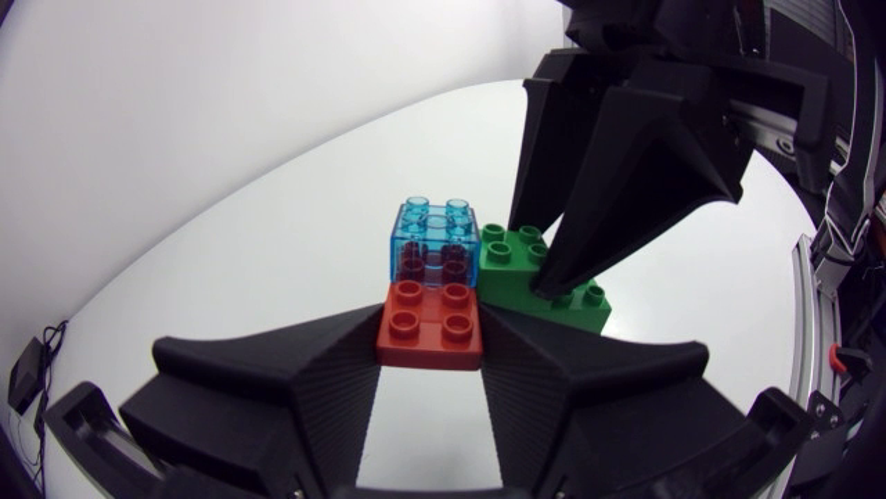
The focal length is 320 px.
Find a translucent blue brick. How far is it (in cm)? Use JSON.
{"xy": [435, 236], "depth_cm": 10.9}
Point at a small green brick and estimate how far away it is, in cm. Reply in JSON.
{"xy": [512, 248], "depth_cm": 12.0}
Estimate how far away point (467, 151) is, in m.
0.516
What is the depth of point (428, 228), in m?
0.114
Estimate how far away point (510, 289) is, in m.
0.112
